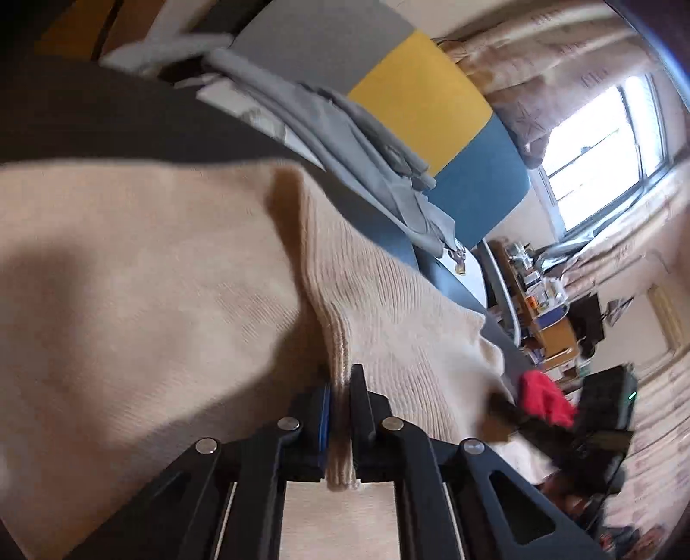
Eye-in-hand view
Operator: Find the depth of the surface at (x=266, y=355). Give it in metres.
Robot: Depth: 0.120 metres.
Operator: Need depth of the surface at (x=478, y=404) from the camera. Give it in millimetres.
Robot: Roughly 202 millimetres.
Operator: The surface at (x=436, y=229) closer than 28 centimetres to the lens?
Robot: no
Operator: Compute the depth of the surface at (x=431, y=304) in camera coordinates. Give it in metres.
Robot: I'd estimate 0.226 metres.
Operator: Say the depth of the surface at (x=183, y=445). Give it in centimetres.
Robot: It's 7.9 centimetres away.
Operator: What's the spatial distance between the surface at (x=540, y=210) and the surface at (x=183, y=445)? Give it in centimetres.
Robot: They're about 169.1 centimetres apart.
